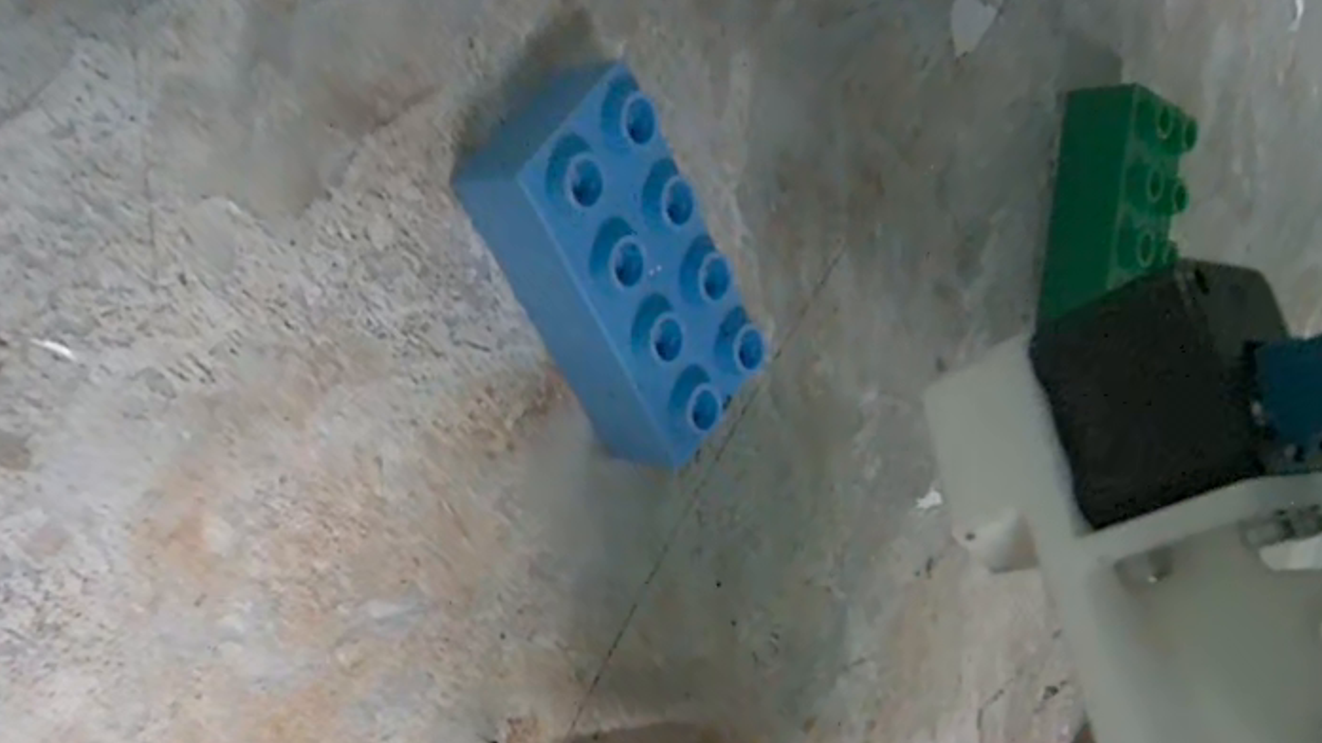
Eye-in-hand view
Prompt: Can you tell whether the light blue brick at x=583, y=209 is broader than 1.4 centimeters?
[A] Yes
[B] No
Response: [A] Yes

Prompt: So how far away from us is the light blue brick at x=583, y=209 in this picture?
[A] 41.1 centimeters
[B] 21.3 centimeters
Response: [B] 21.3 centimeters

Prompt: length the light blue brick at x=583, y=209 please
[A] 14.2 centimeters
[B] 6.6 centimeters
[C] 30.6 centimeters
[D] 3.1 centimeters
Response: [B] 6.6 centimeters

